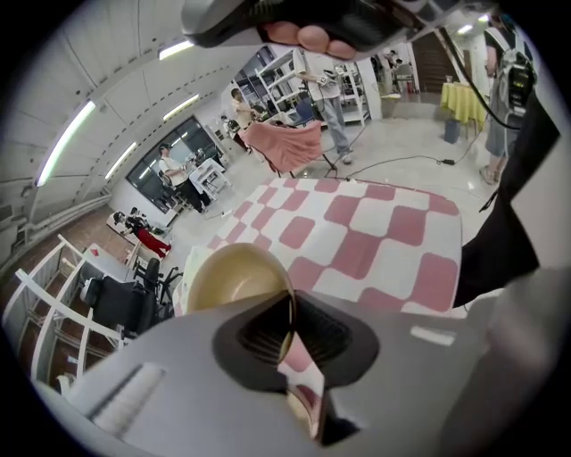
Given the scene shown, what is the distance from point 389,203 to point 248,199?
46.0 cm

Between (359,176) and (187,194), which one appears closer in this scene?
(359,176)

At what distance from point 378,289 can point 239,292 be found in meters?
0.190

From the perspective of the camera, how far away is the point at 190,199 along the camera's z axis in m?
2.419

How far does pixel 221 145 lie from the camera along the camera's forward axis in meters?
4.391

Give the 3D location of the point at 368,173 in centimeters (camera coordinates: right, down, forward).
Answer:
(82.5, -55.1, 121.1)

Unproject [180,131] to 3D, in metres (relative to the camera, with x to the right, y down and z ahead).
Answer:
(-3.934, -3.481, 3.476)

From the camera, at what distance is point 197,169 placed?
2.274 meters

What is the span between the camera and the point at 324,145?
6.465 feet

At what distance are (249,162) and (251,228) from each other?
356.0 centimetres

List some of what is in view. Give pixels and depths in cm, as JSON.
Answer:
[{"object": "tan bowl", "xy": [233, 278], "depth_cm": 13.8}]

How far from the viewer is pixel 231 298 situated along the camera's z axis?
137 millimetres

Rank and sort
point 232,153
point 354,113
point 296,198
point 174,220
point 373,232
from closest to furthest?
point 373,232
point 296,198
point 354,113
point 174,220
point 232,153

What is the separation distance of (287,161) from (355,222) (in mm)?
1174

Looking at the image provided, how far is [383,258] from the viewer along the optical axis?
18.7 centimetres

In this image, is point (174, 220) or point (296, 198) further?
point (174, 220)

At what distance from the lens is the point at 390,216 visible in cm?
21.8

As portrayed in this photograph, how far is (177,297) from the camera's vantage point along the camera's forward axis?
0.355 metres
